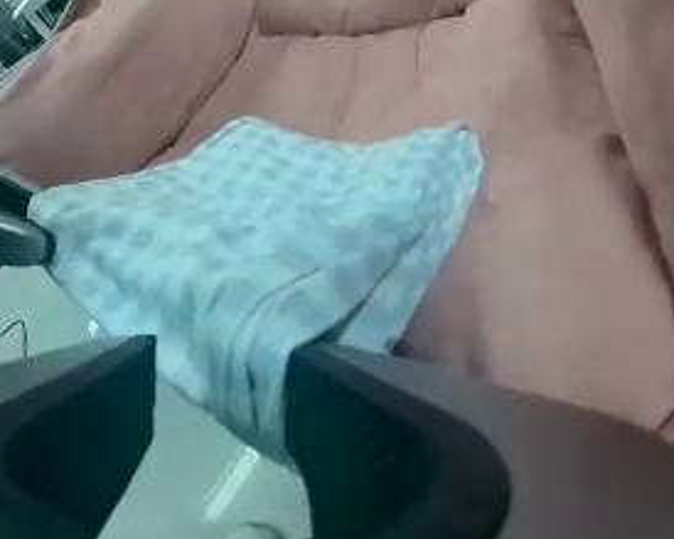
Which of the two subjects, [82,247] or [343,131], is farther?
[343,131]

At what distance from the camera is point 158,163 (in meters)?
0.293

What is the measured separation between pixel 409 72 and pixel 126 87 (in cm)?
26.8

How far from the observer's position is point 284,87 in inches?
13.34

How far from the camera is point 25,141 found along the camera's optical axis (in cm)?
21.4

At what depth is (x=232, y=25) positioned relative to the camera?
34.0 cm

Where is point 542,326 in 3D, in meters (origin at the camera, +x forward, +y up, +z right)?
(0.167, -0.027, 0.090)

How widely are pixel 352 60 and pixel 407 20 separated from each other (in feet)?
0.299

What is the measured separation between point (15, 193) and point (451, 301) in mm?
291

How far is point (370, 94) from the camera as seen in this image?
33.0cm

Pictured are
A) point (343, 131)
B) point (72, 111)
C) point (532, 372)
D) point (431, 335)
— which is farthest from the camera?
point (343, 131)

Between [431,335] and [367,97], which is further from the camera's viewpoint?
[367,97]

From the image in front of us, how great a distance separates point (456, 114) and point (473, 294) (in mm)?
154

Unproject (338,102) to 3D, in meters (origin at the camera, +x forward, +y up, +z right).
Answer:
(0.330, 0.155, 0.007)

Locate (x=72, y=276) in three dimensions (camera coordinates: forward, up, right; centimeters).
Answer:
(18.2, -1.3, -15.0)

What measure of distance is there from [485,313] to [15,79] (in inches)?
14.45

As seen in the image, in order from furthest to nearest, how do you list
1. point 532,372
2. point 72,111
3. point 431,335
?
point 72,111
point 431,335
point 532,372

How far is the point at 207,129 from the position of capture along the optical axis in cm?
31.4

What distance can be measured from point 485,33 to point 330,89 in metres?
0.154

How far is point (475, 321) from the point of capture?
18.3cm

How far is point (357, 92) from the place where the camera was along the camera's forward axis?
1.097 feet

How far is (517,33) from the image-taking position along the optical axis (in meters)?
0.266
